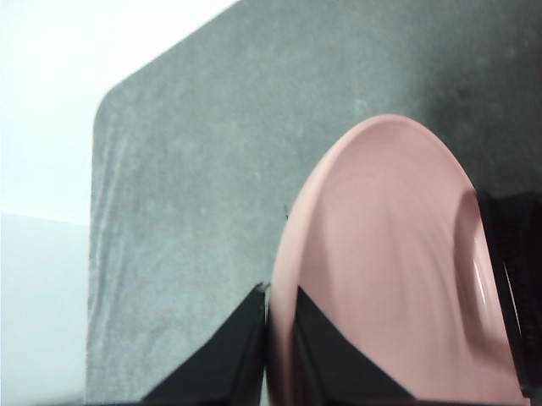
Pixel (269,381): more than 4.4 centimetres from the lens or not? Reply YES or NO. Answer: YES
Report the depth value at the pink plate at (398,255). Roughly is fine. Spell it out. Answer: twenty-one centimetres
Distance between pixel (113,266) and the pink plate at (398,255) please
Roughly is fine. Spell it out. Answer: forty-six centimetres
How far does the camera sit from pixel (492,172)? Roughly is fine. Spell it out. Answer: twenty-eight centimetres
